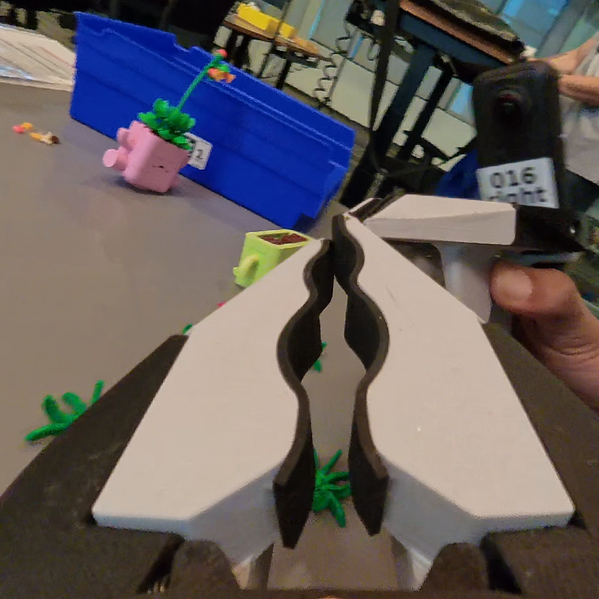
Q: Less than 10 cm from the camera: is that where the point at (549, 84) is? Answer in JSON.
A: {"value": false}
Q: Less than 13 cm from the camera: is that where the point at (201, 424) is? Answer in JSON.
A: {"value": true}
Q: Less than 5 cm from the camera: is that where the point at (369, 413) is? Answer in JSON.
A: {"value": false}
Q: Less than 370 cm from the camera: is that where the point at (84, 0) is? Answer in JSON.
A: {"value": true}
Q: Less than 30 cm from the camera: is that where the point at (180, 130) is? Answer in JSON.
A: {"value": false}
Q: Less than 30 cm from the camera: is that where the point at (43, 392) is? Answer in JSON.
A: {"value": true}
